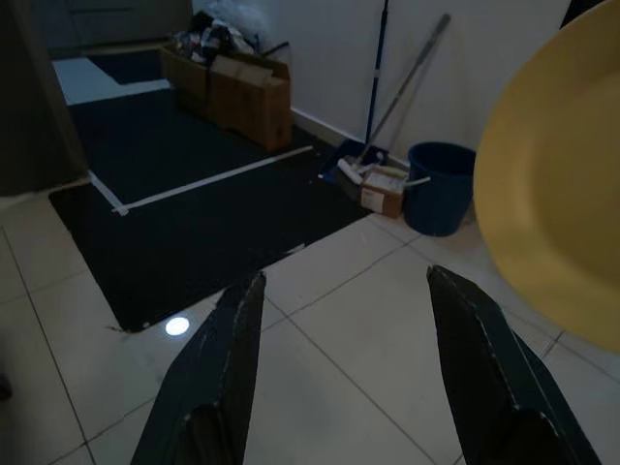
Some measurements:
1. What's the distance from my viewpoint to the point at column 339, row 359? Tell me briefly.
990 mm or so.
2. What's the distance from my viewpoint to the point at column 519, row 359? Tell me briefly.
73 mm or so.
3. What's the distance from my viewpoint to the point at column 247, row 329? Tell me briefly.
88 mm or so.
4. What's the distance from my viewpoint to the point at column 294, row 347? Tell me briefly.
1011 mm or so.
